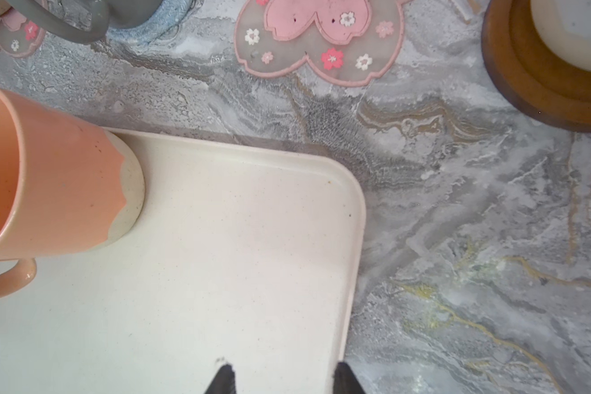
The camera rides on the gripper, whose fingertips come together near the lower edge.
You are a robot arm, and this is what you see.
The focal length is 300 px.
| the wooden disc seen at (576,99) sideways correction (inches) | right by 6.2 |
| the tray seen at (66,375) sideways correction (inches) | left by 7.0 |
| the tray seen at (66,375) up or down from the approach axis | down |
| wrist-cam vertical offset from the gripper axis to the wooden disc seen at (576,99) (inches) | up by 2.5 |
